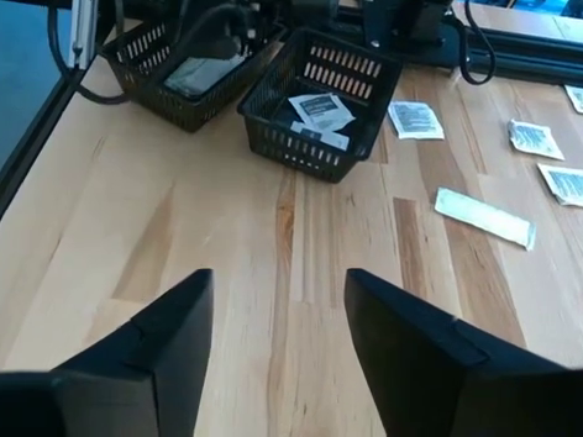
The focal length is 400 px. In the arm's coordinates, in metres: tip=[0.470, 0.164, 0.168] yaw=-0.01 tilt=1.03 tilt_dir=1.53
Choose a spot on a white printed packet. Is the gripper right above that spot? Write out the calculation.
White printed packet: at (573, 184)
Spot straight below the gripper: (250, 421)
Gap right in the picture ~ 0.319 m
Gap up in the picture ~ 0.215 m
Picture right, in the arm's axes = (cos(yaw), sin(yaw)) = (cos(-0.01), sin(-0.01)) = (1.000, -0.010)
Picture up, in the arm's axes = (-sin(yaw), cos(yaw)) = (0.010, 1.000)
Move = gap right * picture right + gap up * picture up = 0.319 * (1.000, -0.010) + 0.215 * (0.010, 1.000) = (0.321, 0.212) m
Target = tip + move = (0.470, 0.164) + (0.321, 0.212) = (0.791, 0.376) m
Length of the move = sqrt(0.321**2 + 0.212**2) = 0.385 m
Lined up (within 0.02 m)? 0.385 >= 0.02, so no
